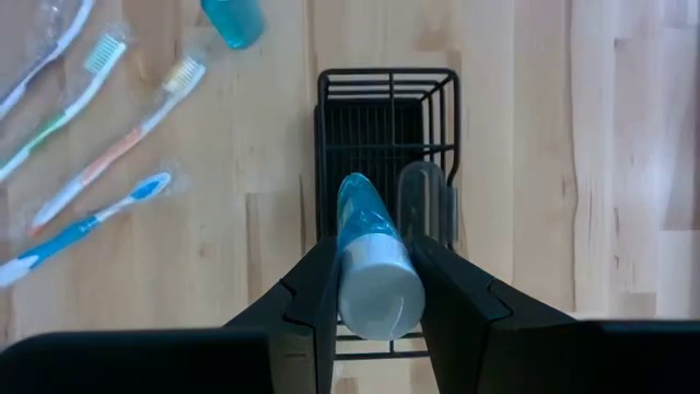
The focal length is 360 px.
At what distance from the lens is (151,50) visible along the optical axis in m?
0.267

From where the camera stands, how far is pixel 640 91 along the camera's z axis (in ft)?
0.966

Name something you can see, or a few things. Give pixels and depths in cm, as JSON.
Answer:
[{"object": "teal tube", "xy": [371, 257], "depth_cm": 8.8}, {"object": "toothbrushing station", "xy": [385, 131], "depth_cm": 27.6}]

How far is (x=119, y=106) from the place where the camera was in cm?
26.8

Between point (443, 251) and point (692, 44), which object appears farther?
point (692, 44)

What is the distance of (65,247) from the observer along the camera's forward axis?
0.271m

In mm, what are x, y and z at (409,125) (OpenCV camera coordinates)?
(48, -53, 279)

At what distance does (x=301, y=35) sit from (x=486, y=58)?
0.487ft

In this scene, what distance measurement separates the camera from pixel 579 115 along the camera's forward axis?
0.959 ft

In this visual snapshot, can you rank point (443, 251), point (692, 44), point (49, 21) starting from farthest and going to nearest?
1. point (692, 44)
2. point (49, 21)
3. point (443, 251)

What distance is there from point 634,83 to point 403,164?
210mm

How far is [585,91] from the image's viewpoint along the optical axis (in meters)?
0.291

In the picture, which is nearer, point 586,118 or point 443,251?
point 443,251

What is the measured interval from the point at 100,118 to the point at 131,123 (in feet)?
0.077

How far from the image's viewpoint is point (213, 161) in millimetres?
275

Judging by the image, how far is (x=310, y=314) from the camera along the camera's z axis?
0.204 feet

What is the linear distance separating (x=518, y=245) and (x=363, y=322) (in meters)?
0.250

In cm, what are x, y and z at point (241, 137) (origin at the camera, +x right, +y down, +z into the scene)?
(-8.3, -4.4, 27.5)
